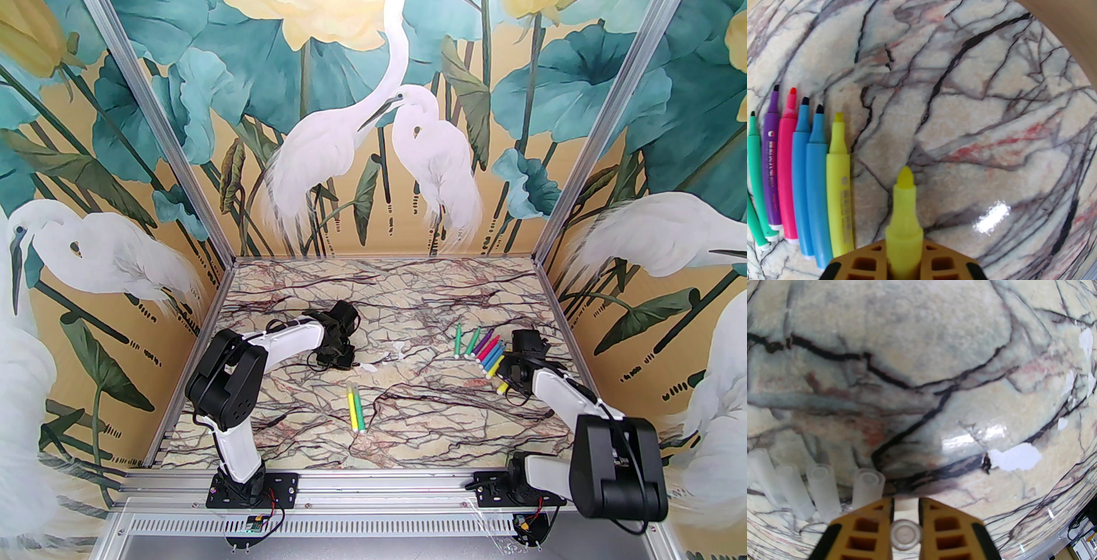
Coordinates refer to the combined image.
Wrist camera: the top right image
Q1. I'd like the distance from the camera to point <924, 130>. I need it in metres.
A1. 0.108 metres

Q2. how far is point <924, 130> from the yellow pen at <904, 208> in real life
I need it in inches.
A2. 2.3 inches

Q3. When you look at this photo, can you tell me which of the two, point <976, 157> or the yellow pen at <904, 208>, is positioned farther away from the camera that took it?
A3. point <976, 157>

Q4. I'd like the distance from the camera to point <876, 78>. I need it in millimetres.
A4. 115 millimetres

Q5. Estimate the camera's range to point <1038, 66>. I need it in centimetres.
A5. 9.7 centimetres

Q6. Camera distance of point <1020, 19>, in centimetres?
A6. 10.0 centimetres

